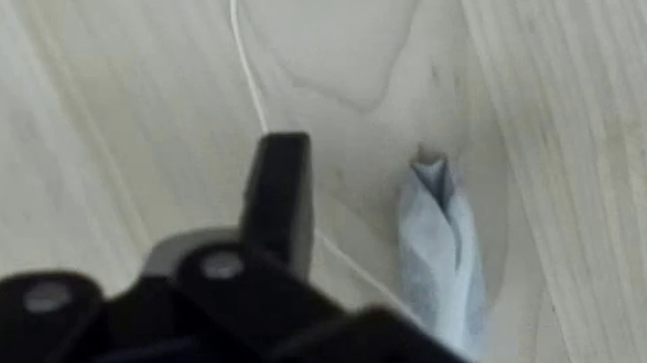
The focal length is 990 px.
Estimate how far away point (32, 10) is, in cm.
19.5
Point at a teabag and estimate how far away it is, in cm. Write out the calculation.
Pixel: (445, 260)
Endpoints: (396, 260), (481, 252)
Span in pixels = √((481 − 396)² + (260 − 252)²) = 85 px
Real span ≈ 1.9 cm
Distance = focal length × real span / span in pixels = 990 × 1.9 / 85 = 22.1 cm
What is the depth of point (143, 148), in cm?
20.9
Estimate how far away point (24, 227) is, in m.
0.213
